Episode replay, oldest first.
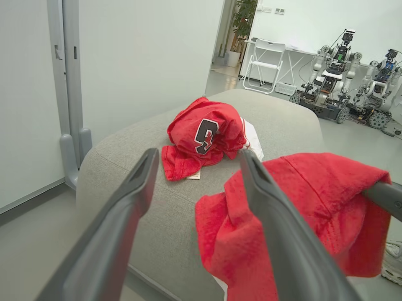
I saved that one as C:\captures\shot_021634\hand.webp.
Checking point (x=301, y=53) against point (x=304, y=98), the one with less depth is point (x=304, y=98).
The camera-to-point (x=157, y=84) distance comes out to eighty-eight centimetres.
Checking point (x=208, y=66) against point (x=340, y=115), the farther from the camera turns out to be point (x=340, y=115).
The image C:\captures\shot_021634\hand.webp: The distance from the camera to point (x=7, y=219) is fifty-three centimetres.
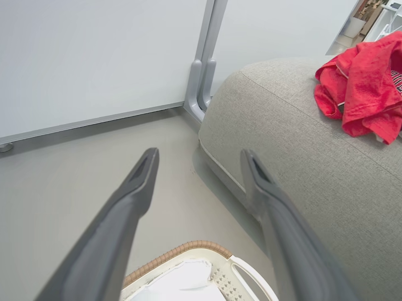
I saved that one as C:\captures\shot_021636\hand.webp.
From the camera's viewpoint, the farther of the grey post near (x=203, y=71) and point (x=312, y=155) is the grey post near (x=203, y=71).
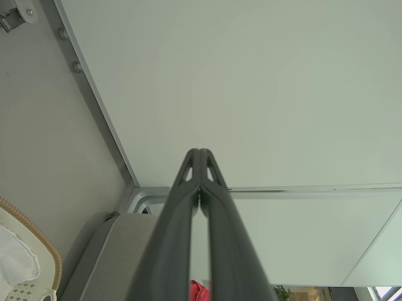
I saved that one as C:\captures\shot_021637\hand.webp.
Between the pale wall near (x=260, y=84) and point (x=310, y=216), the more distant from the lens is point (x=310, y=216).
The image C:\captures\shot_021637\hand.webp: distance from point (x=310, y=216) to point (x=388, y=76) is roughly sixty centimetres
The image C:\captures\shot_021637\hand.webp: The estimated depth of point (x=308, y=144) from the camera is sixty-nine centimetres.
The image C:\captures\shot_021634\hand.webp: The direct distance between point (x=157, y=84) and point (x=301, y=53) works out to two hundred sixty-three centimetres.
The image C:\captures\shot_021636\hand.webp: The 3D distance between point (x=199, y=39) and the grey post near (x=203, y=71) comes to eleven centimetres.
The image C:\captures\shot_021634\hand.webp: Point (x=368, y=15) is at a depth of two hundred thirty-three centimetres.
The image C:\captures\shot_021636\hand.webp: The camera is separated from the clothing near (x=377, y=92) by twenty-nine centimetres.
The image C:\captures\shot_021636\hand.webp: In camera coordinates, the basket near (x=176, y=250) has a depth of thirty centimetres.
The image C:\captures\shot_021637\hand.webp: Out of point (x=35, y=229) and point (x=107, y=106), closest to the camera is point (x=35, y=229).
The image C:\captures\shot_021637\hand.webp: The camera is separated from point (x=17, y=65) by forty-four centimetres.
